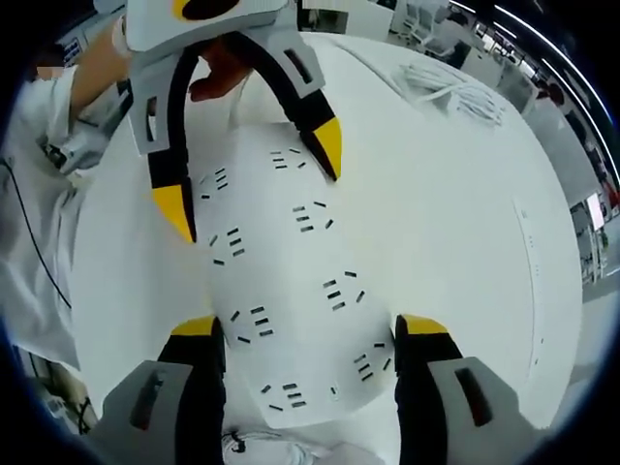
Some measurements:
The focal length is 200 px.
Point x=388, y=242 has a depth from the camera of 142 millimetres.
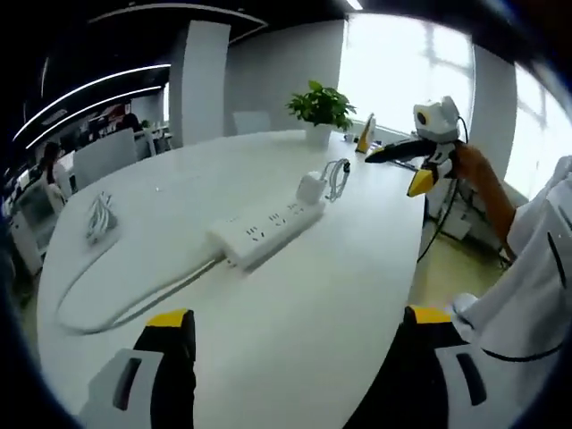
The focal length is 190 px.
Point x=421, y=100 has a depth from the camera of 1416 millimetres.
